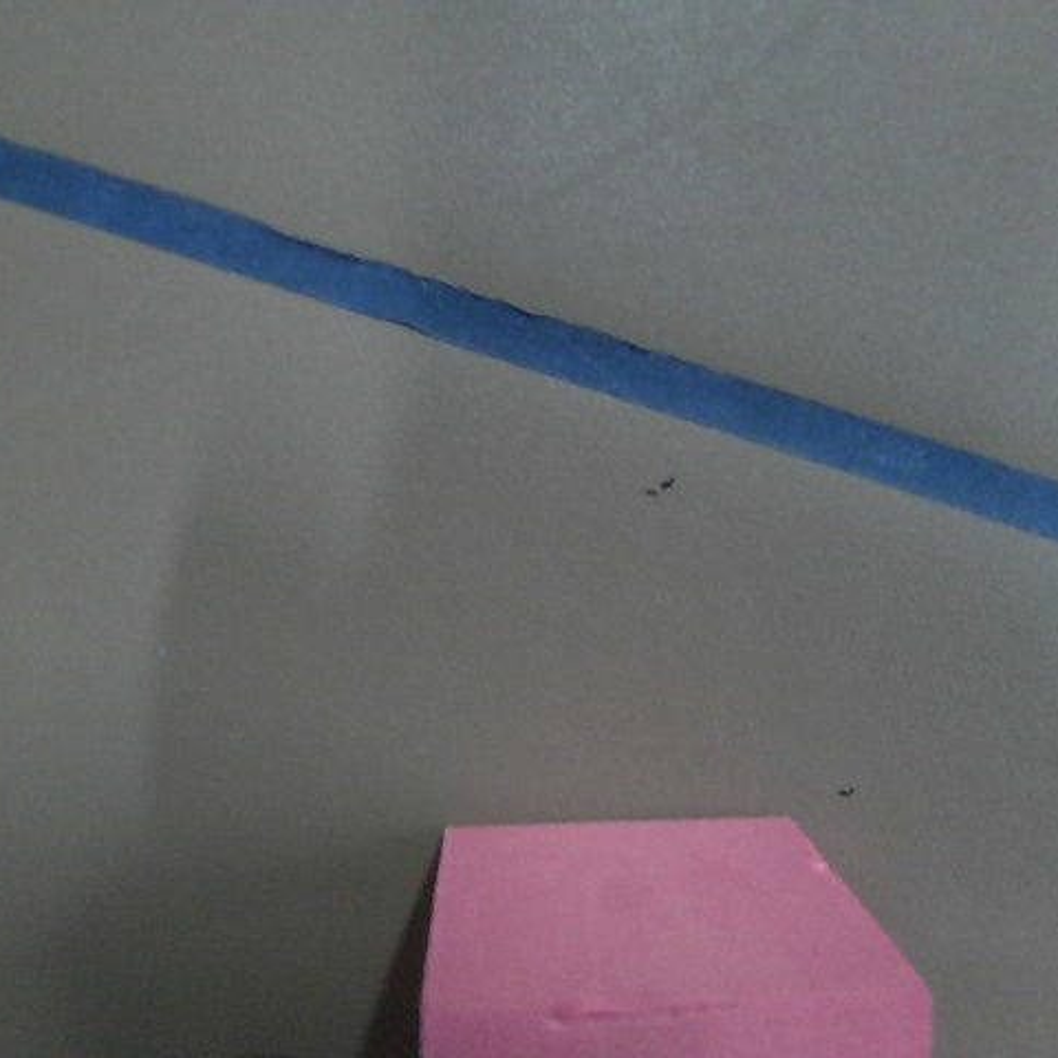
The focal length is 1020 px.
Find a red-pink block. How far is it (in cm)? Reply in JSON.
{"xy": [682, 937], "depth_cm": 13.8}
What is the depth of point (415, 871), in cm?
18.3
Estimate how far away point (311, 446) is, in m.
0.18
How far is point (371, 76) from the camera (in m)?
0.18
